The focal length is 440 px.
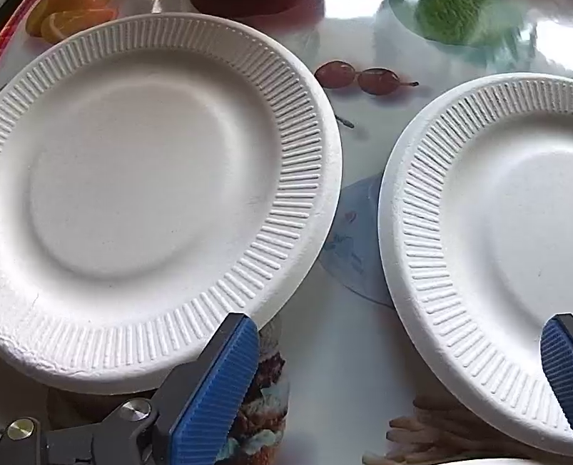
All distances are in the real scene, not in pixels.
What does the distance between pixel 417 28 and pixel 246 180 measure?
127 mm

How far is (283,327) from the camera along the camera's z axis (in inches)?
5.90

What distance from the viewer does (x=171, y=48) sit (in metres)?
0.195

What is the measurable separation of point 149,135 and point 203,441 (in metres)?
0.133

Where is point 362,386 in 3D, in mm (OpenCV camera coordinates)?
(23, 52, 140)

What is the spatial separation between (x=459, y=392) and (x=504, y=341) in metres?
0.027

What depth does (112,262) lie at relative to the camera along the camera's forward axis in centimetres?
15.6

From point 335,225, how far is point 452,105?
0.074 m

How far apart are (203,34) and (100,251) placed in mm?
111

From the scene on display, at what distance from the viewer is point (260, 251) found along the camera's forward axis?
150mm

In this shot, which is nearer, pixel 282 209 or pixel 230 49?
pixel 282 209

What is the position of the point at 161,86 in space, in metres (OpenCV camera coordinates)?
(-0.061, -0.065, 0.191)

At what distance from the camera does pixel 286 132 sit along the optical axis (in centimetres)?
17.3

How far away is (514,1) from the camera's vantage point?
0.224 metres

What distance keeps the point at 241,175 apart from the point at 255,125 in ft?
0.081

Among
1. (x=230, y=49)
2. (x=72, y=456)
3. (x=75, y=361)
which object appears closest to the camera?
(x=72, y=456)

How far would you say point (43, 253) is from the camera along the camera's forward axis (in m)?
0.157

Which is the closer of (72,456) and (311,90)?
(72,456)

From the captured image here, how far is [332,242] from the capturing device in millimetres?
161

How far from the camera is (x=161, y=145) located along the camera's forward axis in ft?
0.582

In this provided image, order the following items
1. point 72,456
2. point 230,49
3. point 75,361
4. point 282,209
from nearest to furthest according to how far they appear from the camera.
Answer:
point 72,456 < point 75,361 < point 282,209 < point 230,49

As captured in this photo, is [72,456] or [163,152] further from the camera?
[163,152]

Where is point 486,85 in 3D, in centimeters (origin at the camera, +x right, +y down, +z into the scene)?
(8.9, -6.8, 17.7)
